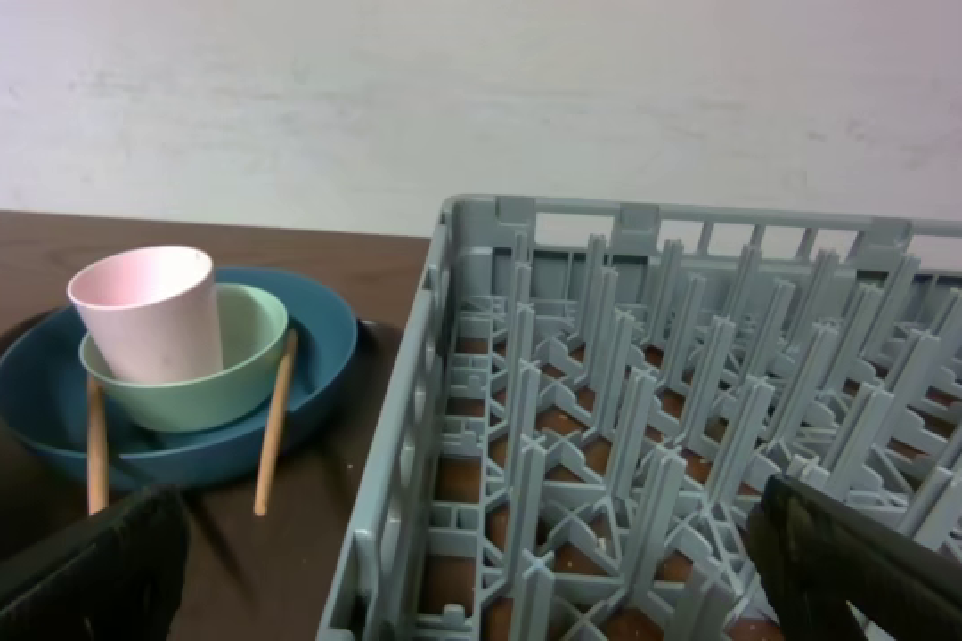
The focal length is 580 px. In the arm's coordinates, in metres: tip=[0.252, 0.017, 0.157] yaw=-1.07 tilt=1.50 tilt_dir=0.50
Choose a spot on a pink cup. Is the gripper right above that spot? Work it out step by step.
Pink cup: pixel (122, 308)
Spot straight below the gripper: below the picture
Offset right in the picture ≈ -0.174 m
Offset up in the picture ≈ 0.194 m
Picture right, in the arm's axes = (cos(yaw), sin(yaw)) = (cos(-1.07), sin(-1.07)) = (0.480, -0.877)
Picture up, in the arm's axes = (-sin(yaw), cos(yaw)) = (0.877, 0.480)
Move = offset right × picture right + offset up × picture up = -0.174 × (0.480, -0.877) + 0.194 × (0.877, 0.480) = (0.087, 0.246) m
Goal = tip + move = (0.252, 0.017) + (0.087, 0.246) = (0.339, 0.263) m
Distance to move = √(0.087² + 0.246²) = 0.261 m
Lined up (within 0.02 m)? 0.261 ≥ 0.02, so no
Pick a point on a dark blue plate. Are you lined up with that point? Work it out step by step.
Dark blue plate: pixel (193, 460)
Spot straight below the gripper: below the picture
Offset right in the picture ≈ -0.129 m
Offset up in the picture ≈ 0.145 m
Picture right, in the arm's axes = (cos(yaw), sin(yaw)) = (cos(-1.07), sin(-1.07)) = (0.480, -0.877)
Picture up, in the arm's axes = (-sin(yaw), cos(yaw)) = (0.877, 0.480)
Move = offset right × picture right + offset up × picture up = -0.129 × (0.480, -0.877) + 0.145 × (0.877, 0.480) = (0.065, 0.183) m
Goal = tip + move = (0.252, 0.017) + (0.065, 0.183) = (0.317, 0.200) m
Distance to move = √(0.065² + 0.183²) = 0.194 m
Lined up (within 0.02 m)? 0.194 ≥ 0.02, so no
